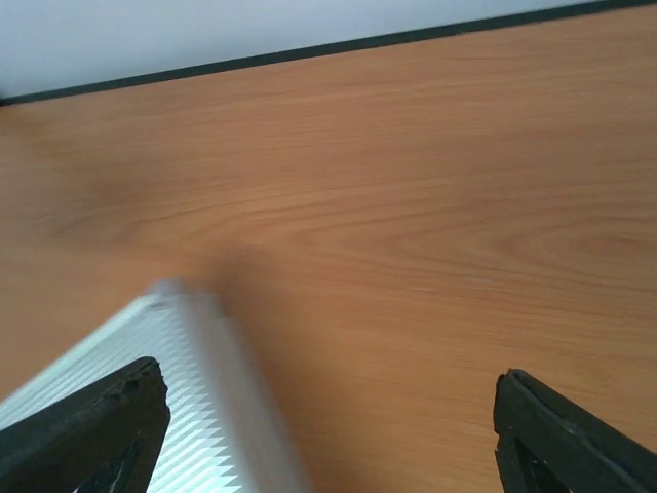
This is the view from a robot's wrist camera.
Input: Tell me if pixel (344, 235) is farther away than pixel (355, 91). (Y/N)
Output: N
Input: Depth to pixel (409, 151), please. Use m. Round it.
Output: approx. 0.31 m
Input: Tell me how far into the scene pixel (638, 411) sits, measured from the camera. Use m. Round it.
Output: approx. 0.19 m
Input: Give me the depth of pixel (434, 408). Use m. Round it.
Output: approx. 0.23 m
Input: Along the viewing direction, how far away is pixel (34, 362), in m? Round it.
Output: approx. 0.36 m
Input: What distance is there between pixel (638, 411) and pixel (409, 151), in m? Round it.
Output: approx. 0.21 m
Input: Tell me how far it is between pixel (344, 235) and pixel (385, 39). Use m. Round it.
Output: approx. 0.22 m
Input: What distance separates pixel (355, 91) from pixel (34, 362), in m? Round it.
Output: approx. 0.38 m
